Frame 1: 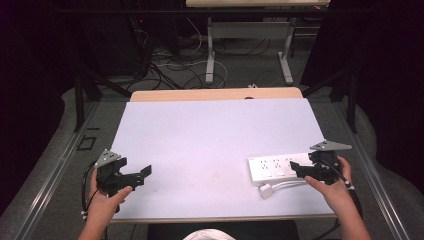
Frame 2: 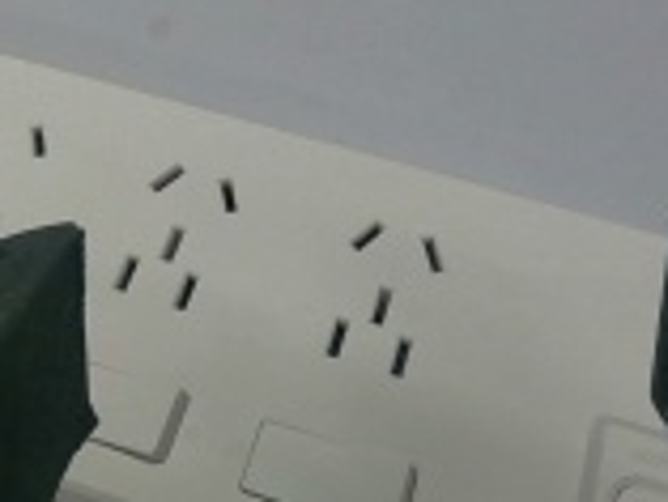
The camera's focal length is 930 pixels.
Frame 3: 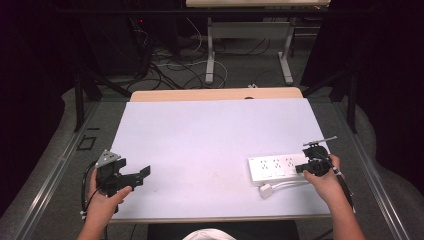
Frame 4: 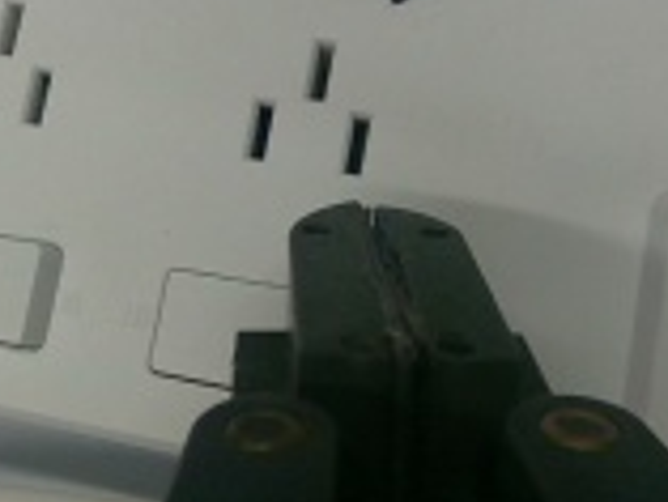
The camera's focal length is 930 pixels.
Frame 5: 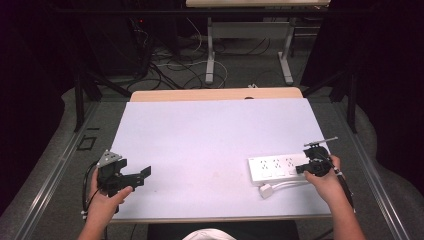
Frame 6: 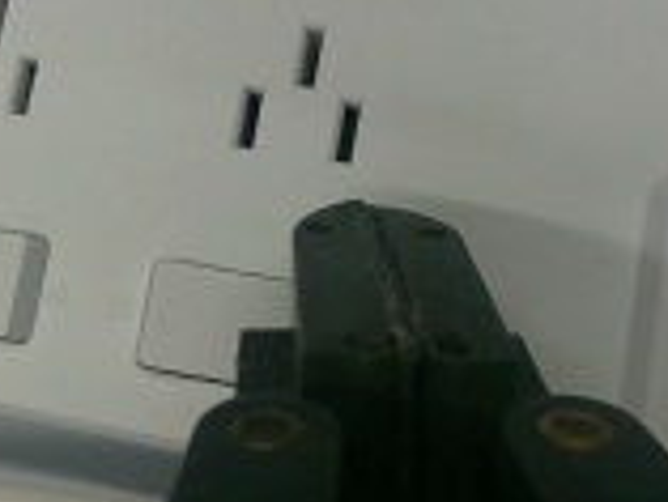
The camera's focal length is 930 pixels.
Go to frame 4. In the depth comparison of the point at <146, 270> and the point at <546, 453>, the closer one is the point at <546, 453>.
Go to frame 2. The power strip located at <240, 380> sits 17.5 centimeters from the camera.
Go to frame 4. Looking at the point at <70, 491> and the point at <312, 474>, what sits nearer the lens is the point at <312, 474>.
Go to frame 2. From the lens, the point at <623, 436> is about 17.2 centimeters away.
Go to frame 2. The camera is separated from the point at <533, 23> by 25.0 centimeters.
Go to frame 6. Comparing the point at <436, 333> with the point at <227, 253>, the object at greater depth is the point at <227, 253>.
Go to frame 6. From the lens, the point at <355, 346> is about 7.6 centimeters away.
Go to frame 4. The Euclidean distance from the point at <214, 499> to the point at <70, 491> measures 7.0 centimeters.
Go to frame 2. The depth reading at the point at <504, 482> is 16.8 centimeters.
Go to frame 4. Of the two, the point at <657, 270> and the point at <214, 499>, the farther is the point at <657, 270>.
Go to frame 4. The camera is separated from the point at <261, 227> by 11.9 centimeters.
